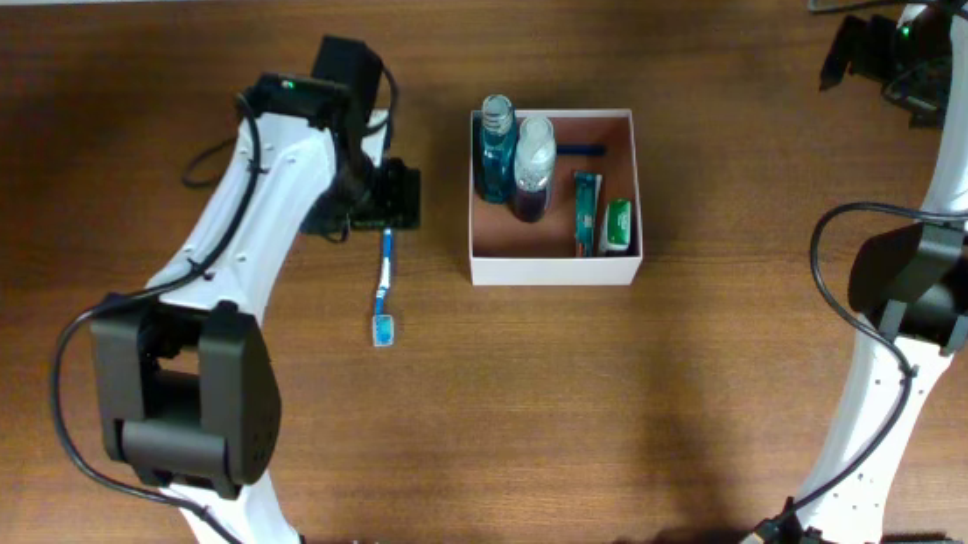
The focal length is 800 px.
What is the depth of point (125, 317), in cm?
46.0
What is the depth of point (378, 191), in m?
0.771
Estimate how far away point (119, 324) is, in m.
0.458
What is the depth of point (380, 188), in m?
0.775
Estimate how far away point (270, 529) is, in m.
0.624
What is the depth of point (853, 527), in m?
0.670
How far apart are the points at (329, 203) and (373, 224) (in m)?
0.052
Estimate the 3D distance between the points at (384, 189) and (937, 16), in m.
0.509
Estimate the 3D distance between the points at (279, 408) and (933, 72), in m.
0.620
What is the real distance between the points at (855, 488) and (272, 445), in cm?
46.9
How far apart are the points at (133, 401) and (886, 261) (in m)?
0.532
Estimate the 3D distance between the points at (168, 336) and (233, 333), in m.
0.069
